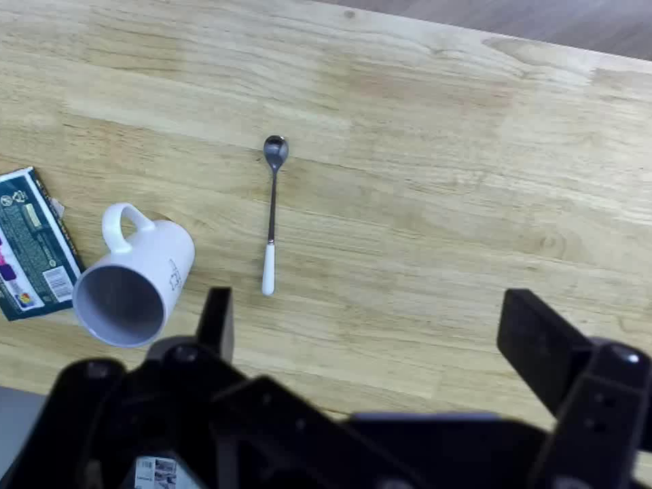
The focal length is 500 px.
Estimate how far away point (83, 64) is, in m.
0.48
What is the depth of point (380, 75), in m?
0.45
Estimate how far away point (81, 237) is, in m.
0.56
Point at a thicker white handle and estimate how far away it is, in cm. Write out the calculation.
Location: (269, 248)
Opposite edges: (267, 295), (268, 244)
Span in the image = √((268 - 267)² + (295 - 244)²) = 51 px
Real span ≈ 5.8 cm
Depth = focal length × real span / span in the image = 500 × 5.8 / 51 = 56.9 cm
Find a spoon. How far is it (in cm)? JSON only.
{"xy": [275, 148], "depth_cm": 47.6}
